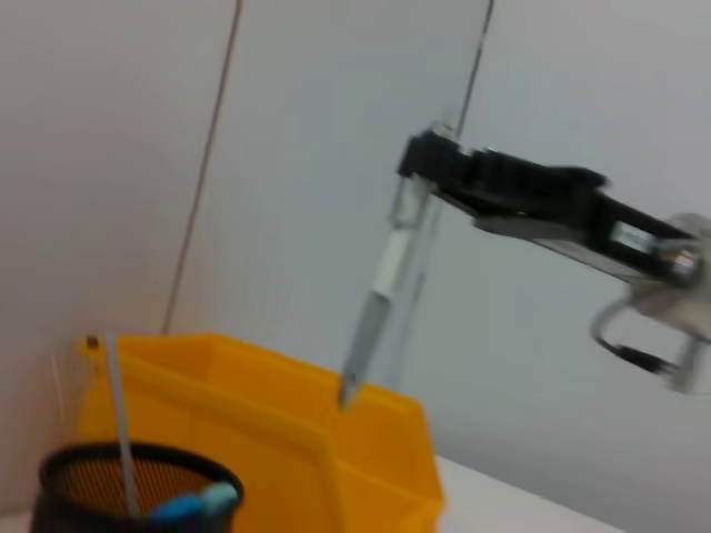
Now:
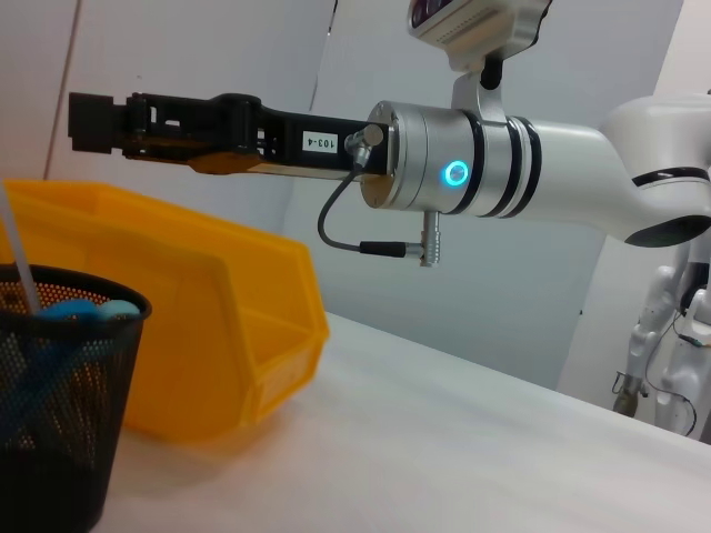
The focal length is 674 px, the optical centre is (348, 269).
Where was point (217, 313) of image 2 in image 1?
[319, 491]
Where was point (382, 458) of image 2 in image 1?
out of view
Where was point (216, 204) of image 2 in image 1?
[331, 345]
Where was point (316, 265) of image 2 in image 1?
[435, 405]
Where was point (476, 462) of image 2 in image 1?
out of view
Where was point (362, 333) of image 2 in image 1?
[487, 486]
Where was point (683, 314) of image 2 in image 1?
out of view
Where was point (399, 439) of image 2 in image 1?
out of view
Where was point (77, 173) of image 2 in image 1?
[196, 325]
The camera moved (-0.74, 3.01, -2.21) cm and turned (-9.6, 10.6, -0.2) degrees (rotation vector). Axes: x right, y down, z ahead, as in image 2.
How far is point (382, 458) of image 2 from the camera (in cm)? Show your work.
Same point in image 1: out of view, so can't triangulate
Estimated depth ≈ 46.5 cm
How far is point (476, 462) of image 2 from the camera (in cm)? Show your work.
Same point in image 1: out of view, so can't triangulate
Estimated depth ≈ 49.9 cm
